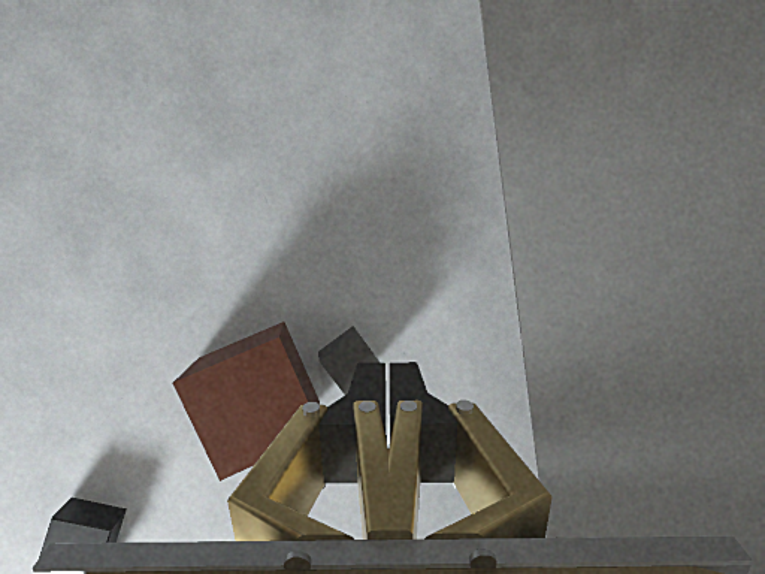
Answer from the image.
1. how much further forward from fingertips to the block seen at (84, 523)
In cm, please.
Along where the gripper points, the separation between its tips and the block seen at (84, 523) is 5.7 centimetres.
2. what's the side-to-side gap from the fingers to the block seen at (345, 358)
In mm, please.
Lining my fingers up with the block seen at (345, 358) takes a sideways move of 23 millimetres to the left.
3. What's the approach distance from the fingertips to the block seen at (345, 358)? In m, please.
Along where the gripper points, the separation between its tips and the block seen at (345, 358) is 0.103 metres.
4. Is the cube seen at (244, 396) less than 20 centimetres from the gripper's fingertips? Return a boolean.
true
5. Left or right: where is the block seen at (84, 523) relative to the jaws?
Compared with the jaws, the block seen at (84, 523) is off to the left.
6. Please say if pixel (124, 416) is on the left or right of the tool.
Compared with the jaws, pixel (124, 416) is off to the left.
